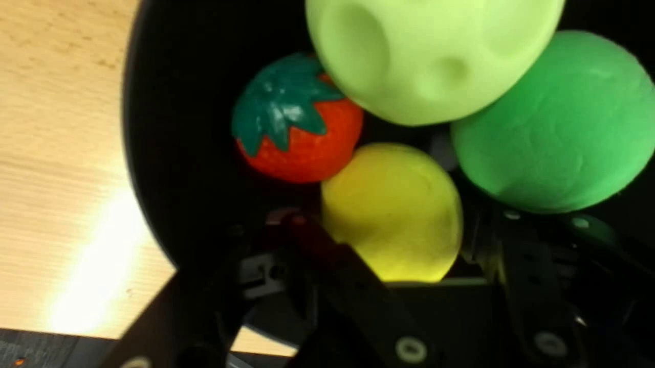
[INFO] closer one (the point at (109, 148), the point at (475, 311)): the point at (475, 311)
[INFO] more remote of the point at (453, 339) and the point at (593, 88): the point at (593, 88)
[INFO] larger camera distance the point at (183, 328) or the point at (165, 73): the point at (165, 73)
[INFO] distance the point at (593, 88) to the point at (109, 148): 17.8 centimeters
[INFO] the point at (453, 339) / the point at (183, 328) distance: 5.7 centimeters
